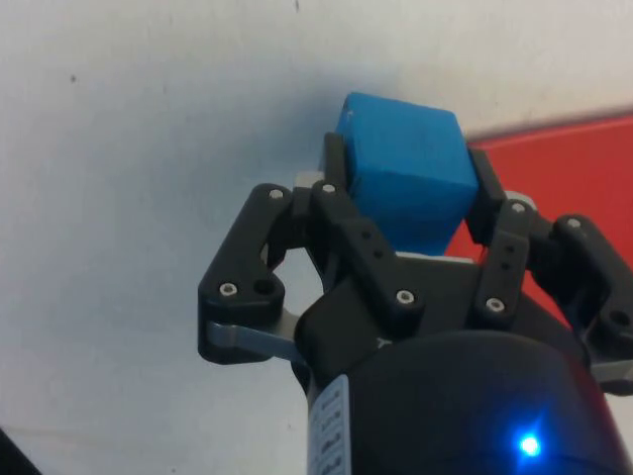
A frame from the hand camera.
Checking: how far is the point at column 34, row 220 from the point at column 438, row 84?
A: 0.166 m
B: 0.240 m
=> B
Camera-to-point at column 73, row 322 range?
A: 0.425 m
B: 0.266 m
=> A
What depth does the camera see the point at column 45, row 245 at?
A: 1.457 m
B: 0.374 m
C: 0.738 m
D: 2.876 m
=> B
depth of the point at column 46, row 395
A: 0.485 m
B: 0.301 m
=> A
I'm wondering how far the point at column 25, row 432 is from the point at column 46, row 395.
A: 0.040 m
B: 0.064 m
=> B
